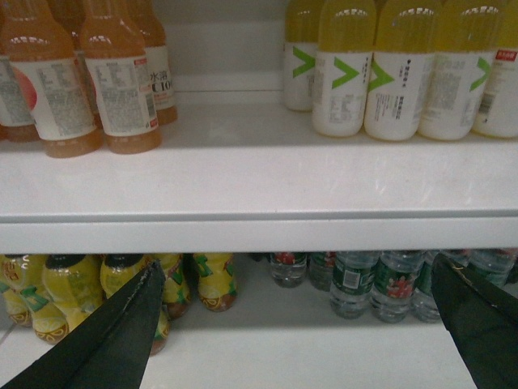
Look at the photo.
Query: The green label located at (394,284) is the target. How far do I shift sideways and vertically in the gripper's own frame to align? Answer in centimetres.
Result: Right by 18.6 centimetres / down by 27.9 centimetres
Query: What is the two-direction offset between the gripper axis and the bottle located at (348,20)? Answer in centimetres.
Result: Right by 8.4 centimetres / up by 6.2 centimetres
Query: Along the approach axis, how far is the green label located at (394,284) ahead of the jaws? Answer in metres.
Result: About 0.276 metres
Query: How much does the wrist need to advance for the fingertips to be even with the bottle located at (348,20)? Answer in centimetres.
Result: About 32.6 centimetres
